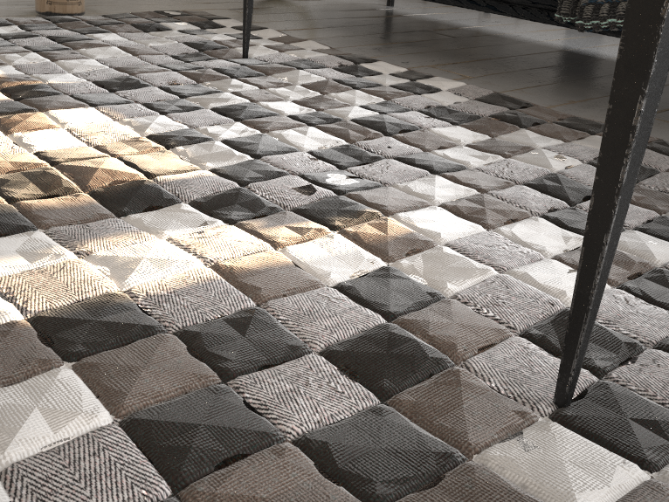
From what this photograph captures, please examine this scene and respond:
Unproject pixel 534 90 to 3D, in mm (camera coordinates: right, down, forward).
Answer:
(545, -438, 2108)

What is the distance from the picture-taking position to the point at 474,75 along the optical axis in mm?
2231

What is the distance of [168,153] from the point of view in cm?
130

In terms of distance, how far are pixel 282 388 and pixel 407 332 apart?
0.17 m

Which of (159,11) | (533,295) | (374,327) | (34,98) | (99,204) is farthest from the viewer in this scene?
(159,11)

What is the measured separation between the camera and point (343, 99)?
1.76m

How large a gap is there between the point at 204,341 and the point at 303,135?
76 centimetres

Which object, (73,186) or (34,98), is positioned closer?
(73,186)

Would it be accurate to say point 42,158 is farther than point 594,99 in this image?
No

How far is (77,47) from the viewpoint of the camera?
1.99 meters

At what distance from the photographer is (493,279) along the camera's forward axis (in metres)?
0.97

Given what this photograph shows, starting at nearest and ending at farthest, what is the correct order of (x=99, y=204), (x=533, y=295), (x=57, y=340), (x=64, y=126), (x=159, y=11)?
(x=57, y=340) → (x=533, y=295) → (x=99, y=204) → (x=64, y=126) → (x=159, y=11)

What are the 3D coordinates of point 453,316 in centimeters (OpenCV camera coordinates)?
(13, 7, 87)

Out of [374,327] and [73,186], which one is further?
[73,186]

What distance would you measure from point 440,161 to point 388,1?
2.33 m

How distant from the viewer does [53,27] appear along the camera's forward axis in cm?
225

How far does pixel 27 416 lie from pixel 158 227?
16.4 inches

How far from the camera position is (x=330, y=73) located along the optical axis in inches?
78.0

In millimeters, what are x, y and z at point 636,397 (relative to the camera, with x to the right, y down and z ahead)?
(285, 138, 762)

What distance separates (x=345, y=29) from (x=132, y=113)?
149 centimetres

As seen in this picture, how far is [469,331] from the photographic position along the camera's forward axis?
0.85 metres

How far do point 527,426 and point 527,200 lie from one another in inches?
23.9

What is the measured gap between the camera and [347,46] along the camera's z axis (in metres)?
2.48
